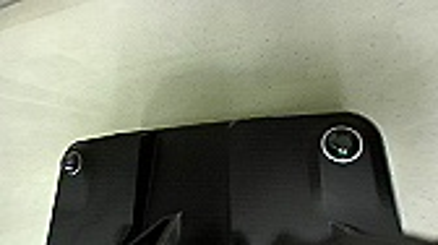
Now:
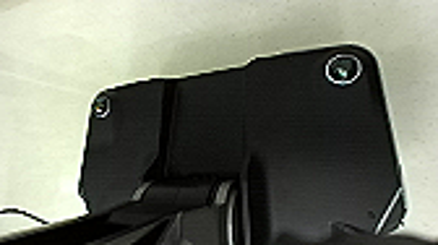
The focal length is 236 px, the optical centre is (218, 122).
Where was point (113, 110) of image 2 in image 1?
[85, 167]
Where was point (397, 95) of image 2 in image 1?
[398, 145]
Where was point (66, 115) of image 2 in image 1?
[45, 150]
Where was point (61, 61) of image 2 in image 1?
[41, 90]
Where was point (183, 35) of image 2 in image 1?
[170, 68]
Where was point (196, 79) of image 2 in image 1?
[177, 131]
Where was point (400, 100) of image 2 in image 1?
[401, 151]
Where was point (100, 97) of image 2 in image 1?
[70, 152]
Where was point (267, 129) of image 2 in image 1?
[255, 208]
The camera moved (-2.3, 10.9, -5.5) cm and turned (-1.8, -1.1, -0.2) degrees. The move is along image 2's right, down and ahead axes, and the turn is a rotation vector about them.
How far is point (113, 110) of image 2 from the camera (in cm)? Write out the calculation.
Match in image 1: (85, 167)
Lens distortion: small
Corrected for the turn = (85, 167) rotated by (1.8, 1.1, 0.2) degrees = (91, 158)
Disparity in y = 158 − 110 = 48 px
Pixels from centre = 158 − 122 = 36 px
Depth = (focal length × move down − pixels from centre × move ahead) ÷ disparity = (236 × 10.9 − 36 × (-5.5)) ÷ 48 = (2572.4 − (-198)) ÷ 48 = 2770.4 ÷ 48 = 57.7 cm
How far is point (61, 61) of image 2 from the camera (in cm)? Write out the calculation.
Match in image 1: (41, 90)
Lens distortion: small
Corrected for the turn = (41, 90) rotated by (1.8, 1.1, 0.2) degrees = (47, 82)
Disparity in y = 82 − 61 = 21 px
Pixels from centre = 82 − 122 = -40 px
Depth = (focal length × move down − pixels from centre × move ahead) ÷ disparity = (236 × 10.9 − (-40) × (-5.5)) ÷ 21 = (2572.4 − 220) ÷ 21 = 2352.4 ÷ 21 = 112.0 cm
